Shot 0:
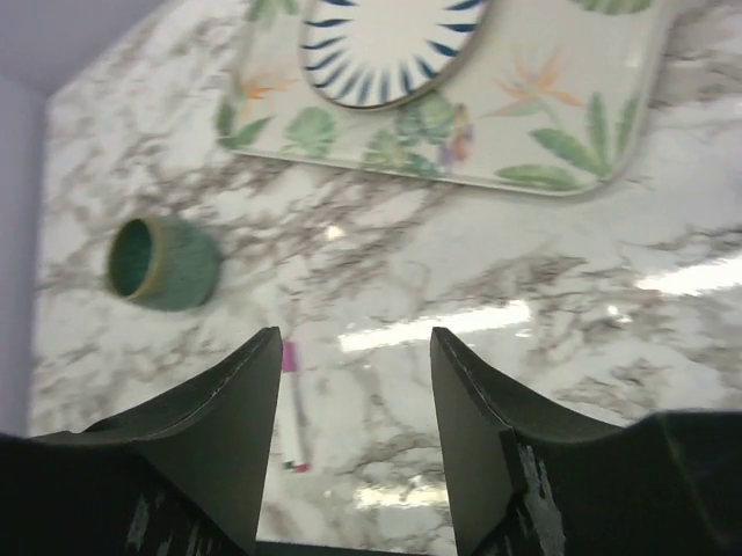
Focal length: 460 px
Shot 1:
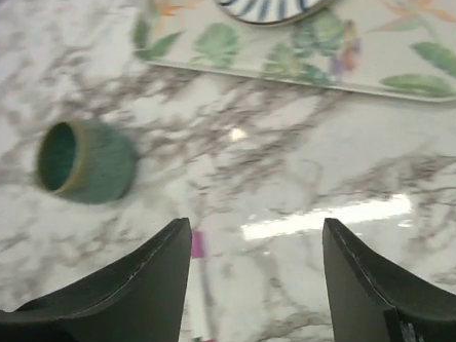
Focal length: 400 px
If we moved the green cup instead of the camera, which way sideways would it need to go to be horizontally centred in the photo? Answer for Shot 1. right
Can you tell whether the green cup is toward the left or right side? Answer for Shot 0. left
